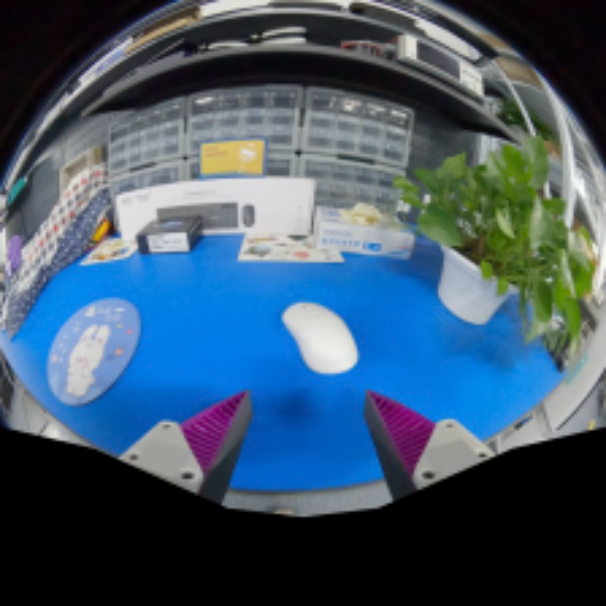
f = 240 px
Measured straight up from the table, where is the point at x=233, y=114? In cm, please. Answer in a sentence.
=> It's 30.2 cm up.
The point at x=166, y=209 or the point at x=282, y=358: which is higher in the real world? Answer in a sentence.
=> The point at x=166, y=209 is higher.
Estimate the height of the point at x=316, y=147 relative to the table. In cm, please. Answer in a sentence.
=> Its height is 21.4 cm.
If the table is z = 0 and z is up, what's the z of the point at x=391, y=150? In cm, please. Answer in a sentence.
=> It's 24.2 cm up.
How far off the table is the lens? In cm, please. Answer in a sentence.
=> The camera is at 21.9 cm.
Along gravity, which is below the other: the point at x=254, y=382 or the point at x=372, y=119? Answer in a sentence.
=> The point at x=254, y=382 is lower.
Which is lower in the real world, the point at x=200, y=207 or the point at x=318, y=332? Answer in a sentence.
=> The point at x=318, y=332 is lower.
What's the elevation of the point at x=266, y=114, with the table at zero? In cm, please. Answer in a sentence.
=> It's 29.7 cm up.
